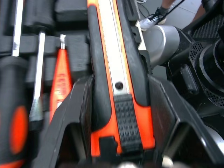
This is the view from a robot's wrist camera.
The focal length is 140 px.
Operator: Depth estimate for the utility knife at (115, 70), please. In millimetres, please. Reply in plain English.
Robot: Close to 98 millimeters.
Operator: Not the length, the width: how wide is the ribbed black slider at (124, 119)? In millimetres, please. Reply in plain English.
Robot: About 11 millimeters, judging by the image.
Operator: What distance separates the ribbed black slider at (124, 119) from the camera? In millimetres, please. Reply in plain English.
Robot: Depth: 82 millimeters.
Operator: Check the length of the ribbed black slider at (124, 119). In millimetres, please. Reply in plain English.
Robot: Looks like 34 millimeters.
